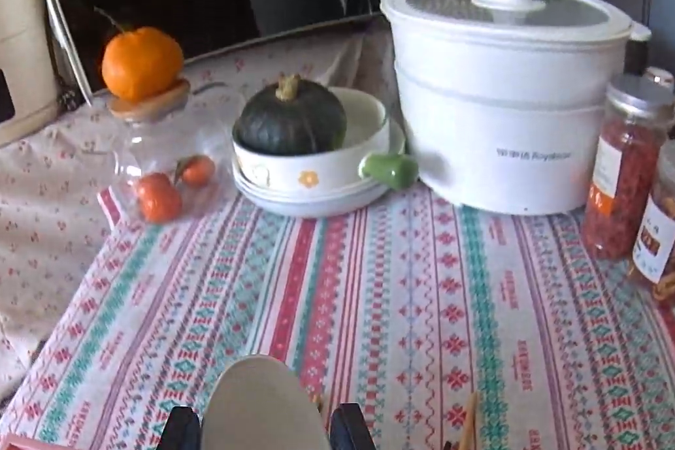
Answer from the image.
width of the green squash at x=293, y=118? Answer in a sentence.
I'd say 9.8cm.
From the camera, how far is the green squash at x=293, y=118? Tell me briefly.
About 41.5cm.
